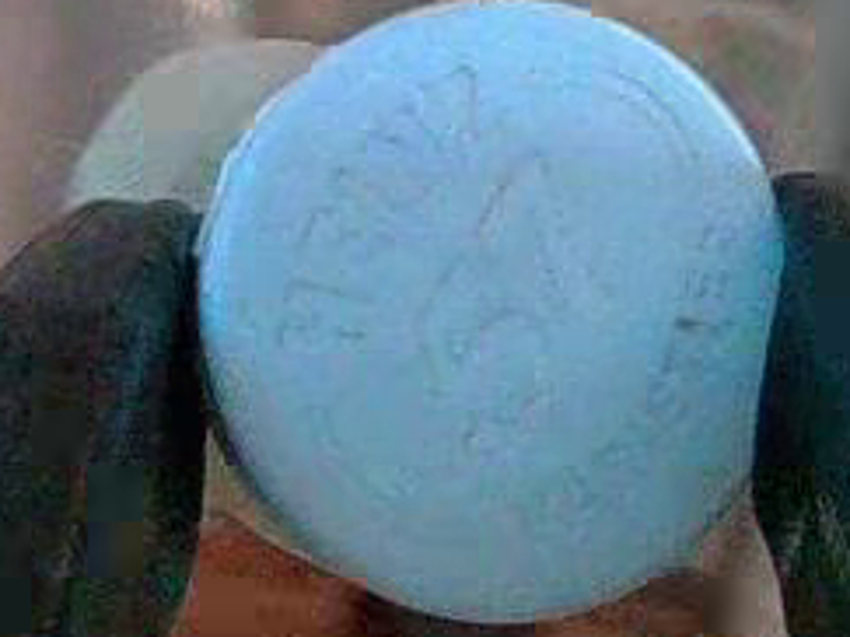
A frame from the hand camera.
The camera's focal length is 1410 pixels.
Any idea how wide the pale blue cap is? 3.7 cm
